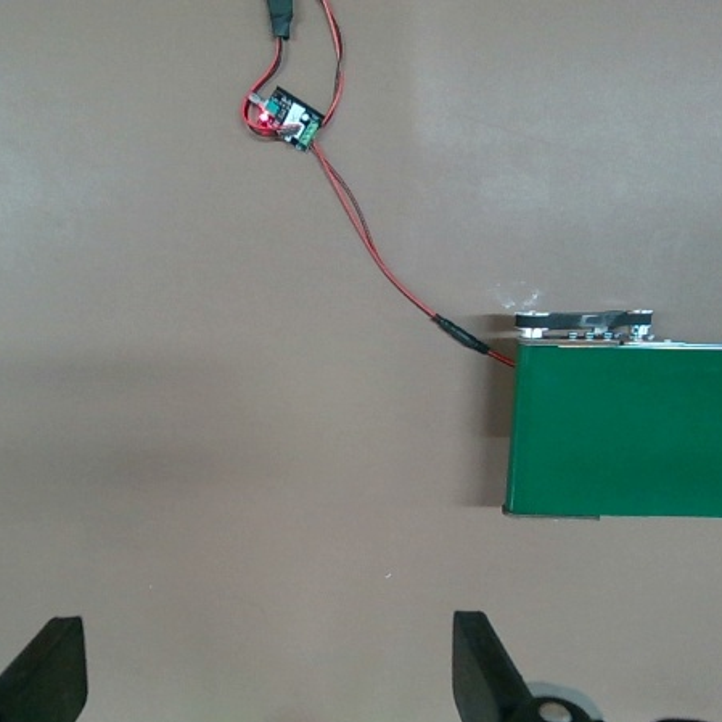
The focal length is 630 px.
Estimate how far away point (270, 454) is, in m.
0.616
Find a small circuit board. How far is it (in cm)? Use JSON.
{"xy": [295, 119], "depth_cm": 53.3}
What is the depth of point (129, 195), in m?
0.566
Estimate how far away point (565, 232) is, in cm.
55.5
